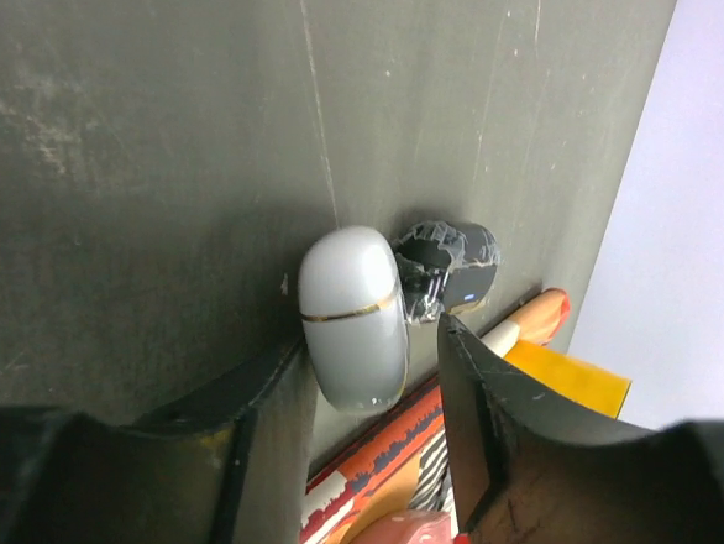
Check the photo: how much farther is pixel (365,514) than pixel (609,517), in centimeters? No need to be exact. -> 18 centimetres
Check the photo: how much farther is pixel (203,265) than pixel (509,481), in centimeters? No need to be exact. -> 4 centimetres
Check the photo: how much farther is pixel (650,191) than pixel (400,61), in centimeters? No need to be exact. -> 49 centimetres
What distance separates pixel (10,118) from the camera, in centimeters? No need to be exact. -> 7 centimetres
